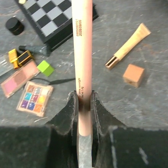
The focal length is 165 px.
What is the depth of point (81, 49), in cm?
11.1
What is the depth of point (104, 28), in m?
0.41
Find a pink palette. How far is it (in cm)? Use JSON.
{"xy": [20, 78], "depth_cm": 41.4}
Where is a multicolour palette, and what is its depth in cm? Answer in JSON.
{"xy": [34, 98], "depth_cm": 37.4}
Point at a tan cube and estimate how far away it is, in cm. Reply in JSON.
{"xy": [133, 75], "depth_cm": 30.5}
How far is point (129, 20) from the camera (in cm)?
39.7
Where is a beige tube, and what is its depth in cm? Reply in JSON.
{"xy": [128, 45], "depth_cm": 34.9}
